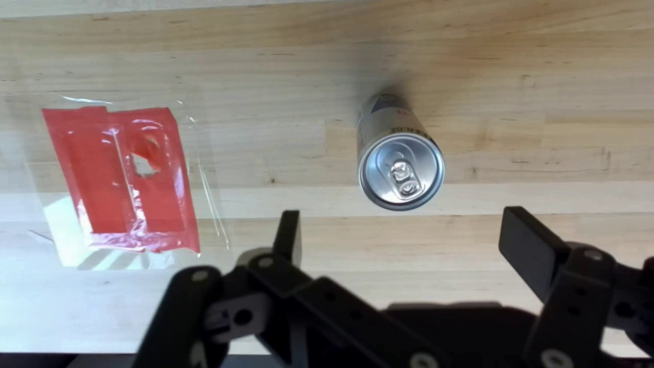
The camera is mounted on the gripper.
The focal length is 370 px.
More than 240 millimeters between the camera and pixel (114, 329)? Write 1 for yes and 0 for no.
1
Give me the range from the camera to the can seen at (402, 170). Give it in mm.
The camera is 224 millimeters from the can seen at (402, 170).
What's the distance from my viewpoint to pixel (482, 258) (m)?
0.397 meters, roughly.
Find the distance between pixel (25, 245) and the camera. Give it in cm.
It's about 42.2 centimeters away.
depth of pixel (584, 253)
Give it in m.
That's 0.111 meters.
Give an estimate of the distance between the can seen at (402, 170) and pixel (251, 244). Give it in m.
Looks like 0.235 meters.
